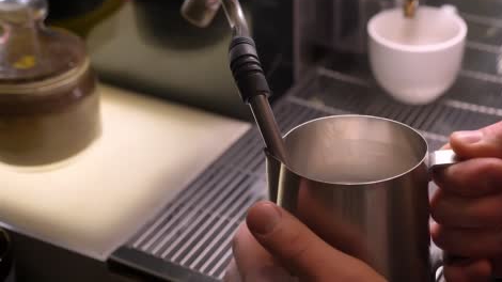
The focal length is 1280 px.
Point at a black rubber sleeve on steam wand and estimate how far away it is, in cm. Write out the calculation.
Position in the image: (247, 68)
Endpoints: (238, 37), (255, 95)
Size in the image = √((255 - 238)² + (95 - 37)²) = 60 px
True size ≈ 3.3 cm
Distance = focal length · true size / size in the image = 1280 · 3.3 / 60 = 70.4 cm
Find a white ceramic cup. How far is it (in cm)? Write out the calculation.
Position in the image: (417, 51)
Endpoints: (376, 79), (464, 20)
Size in the image = √((464 - 376)² + (79 - 20)²) = 106 px
True size ≈ 8.2 cm
Distance = focal length · true size / size in the image = 1280 · 8.2 / 106 = 99.0 cm
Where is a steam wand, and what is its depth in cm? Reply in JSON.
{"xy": [249, 72], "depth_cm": 70.8}
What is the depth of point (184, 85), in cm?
102.1
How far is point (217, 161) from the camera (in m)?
0.945
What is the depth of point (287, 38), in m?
1.035
